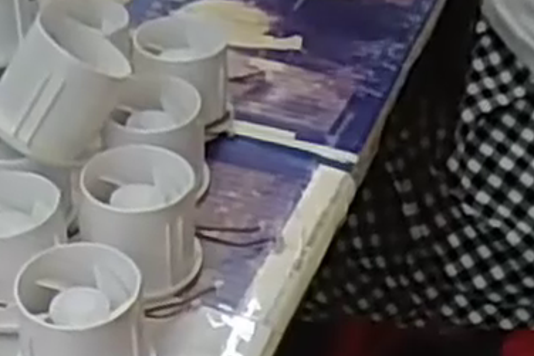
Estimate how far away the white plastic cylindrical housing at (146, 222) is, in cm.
46.0
